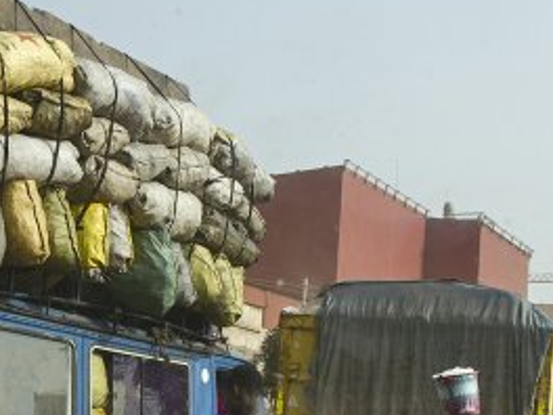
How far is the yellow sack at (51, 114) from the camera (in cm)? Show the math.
Endpoints: (20, 100), (93, 112)
Actual span ≈ 39.3 cm
Span in the image = √((93 − 20)² + (112 − 100)²) = 74 px
Focal length ≈ 1150 px
Depth = focal length × actual span ÷ span in the image = 1150 × 39.3 ÷ 74 = 610.7 cm
